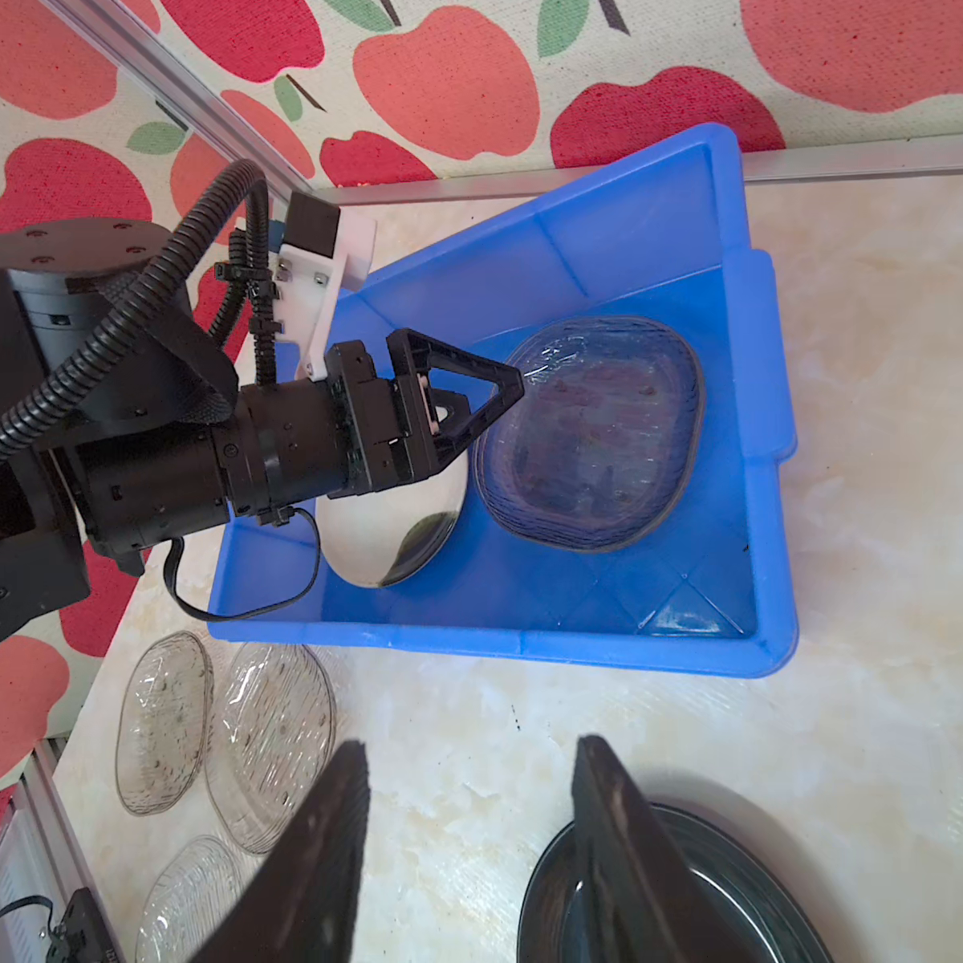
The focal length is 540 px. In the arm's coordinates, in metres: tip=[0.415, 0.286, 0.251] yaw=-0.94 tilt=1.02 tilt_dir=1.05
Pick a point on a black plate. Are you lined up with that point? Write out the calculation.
Black plate: at (751, 897)
Where the gripper would land if lowered straight down: (716, 737)
Error right in the picture ≈ 0.006 m
Error up in the picture ≈ -0.059 m
Picture right, in the arm's axes = (cos(yaw), sin(yaw)) = (cos(-0.94), sin(-0.94)) = (0.590, -0.808)
Picture up, in the arm's axes = (-sin(yaw), cos(yaw)) = (0.808, 0.590)
Move = error right × picture right + error up × picture up = 0.006 × (0.590, -0.808) + (-0.059) × (0.808, 0.590) = (-0.044, -0.040) m
New position = tip + move = (0.415, 0.286) + (-0.044, -0.040) = (0.371, 0.246) m
Distance to move = √((-0.044)² + (-0.040)²) = 0.059 m
Lined up (within 0.02 m)? 0.059 ≥ 0.02, so no
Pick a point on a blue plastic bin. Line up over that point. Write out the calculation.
Blue plastic bin: at (633, 242)
Where the gripper would land if lowered straight down: (716, 737)
Error right in the picture ≈ 0.011 m, ignoring height (the point only appears left of the landing spot because of the viewpoint)
Error up in the picture ≈ 0.257 m
Picture right, in the arm's axes = (cos(yaw), sin(yaw)) = (cos(-0.94), sin(-0.94)) = (0.590, -0.808)
Picture up, in the arm's axes = (-sin(yaw), cos(yaw)) = (0.808, 0.590)
Move = error right × picture right + error up × picture up = 0.011 × (0.590, -0.808) + 0.257 × (0.808, 0.590) = (0.214, 0.143) m
New position = tip + move = (0.415, 0.286) + (0.214, 0.143) = (0.629, 0.429) m
Distance to move = √(0.214² + 0.143²) = 0.257 m
Lined up before the move (within 0.02 m)? 0.257 ≥ 0.02, so no
